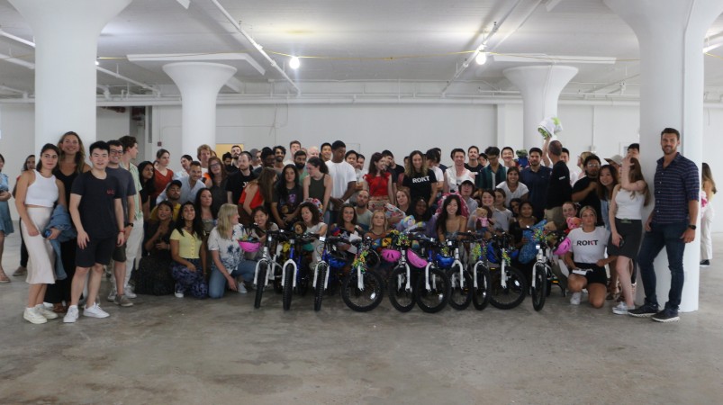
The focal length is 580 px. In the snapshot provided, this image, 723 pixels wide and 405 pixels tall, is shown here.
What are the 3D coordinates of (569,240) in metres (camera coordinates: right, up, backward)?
(2.20, -0.40, -6.16)

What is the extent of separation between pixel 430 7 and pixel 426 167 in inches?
101

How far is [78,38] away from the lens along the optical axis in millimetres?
6145

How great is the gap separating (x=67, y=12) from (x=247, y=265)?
10.7 feet

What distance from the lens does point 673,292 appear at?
5402 mm

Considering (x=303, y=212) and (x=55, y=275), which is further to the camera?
(x=303, y=212)

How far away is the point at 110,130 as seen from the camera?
16750mm

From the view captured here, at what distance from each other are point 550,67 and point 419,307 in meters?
7.76

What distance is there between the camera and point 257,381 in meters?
3.81

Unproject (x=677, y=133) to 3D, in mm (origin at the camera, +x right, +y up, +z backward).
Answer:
(2947, 642, -5426)

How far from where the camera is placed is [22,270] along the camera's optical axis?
7879 millimetres

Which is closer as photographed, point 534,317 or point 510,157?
point 534,317

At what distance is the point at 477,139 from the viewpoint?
50.4 feet

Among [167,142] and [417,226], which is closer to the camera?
[417,226]

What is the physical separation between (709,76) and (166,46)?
40.8 ft

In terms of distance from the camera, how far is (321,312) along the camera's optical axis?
5.72 m

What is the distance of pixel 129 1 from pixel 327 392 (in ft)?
17.6

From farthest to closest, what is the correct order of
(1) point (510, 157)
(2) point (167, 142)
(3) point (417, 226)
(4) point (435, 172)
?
1. (2) point (167, 142)
2. (1) point (510, 157)
3. (4) point (435, 172)
4. (3) point (417, 226)

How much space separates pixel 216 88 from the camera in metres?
12.4

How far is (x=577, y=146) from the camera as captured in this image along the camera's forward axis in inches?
616

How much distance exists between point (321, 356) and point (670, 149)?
147 inches

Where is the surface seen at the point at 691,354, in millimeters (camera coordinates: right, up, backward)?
(2547, -1169, -4484)

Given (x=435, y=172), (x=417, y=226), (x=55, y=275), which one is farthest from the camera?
(x=435, y=172)
